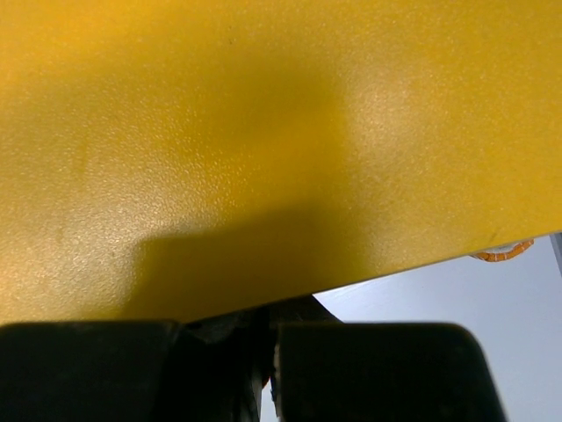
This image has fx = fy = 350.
- depth to pixel (299, 112): 7.0 cm
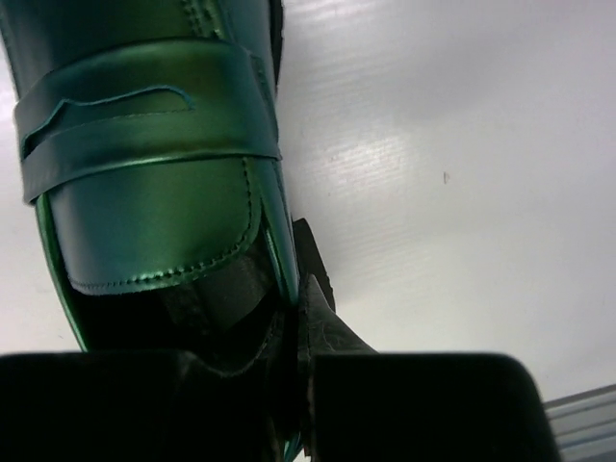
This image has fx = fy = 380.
- depth to pixel (441, 231): 24.6 cm
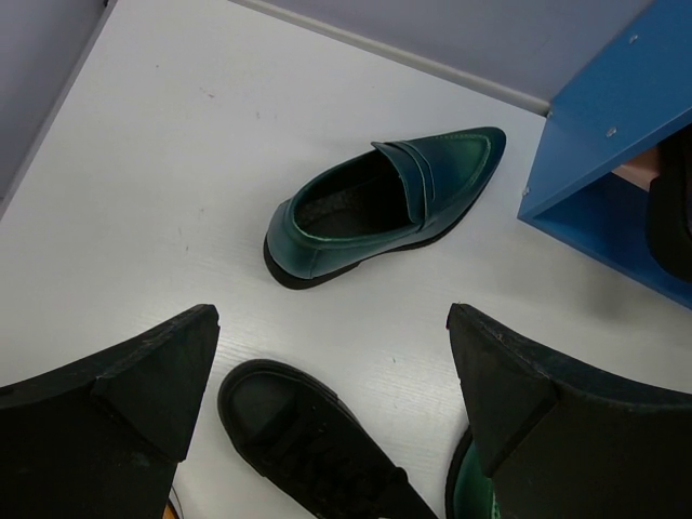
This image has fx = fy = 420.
- depth to pixel (393, 502): 33.7 cm
